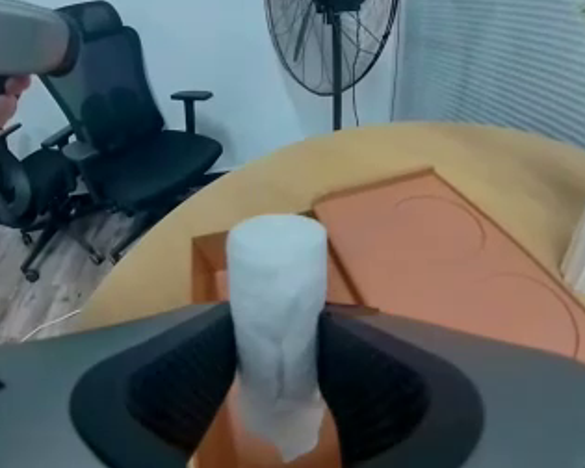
### Find the distance between the spot at pixel (208,45) and the camera.
approx. 115.6 centimetres

### Judging from the image, how far is the spot at pixel (318,67) from the spot at pixel (208,45)?
approx. 62.0 centimetres

### Does the spot at pixel (498,80) sit beyond the 40 centimetres mark from the camera?
yes

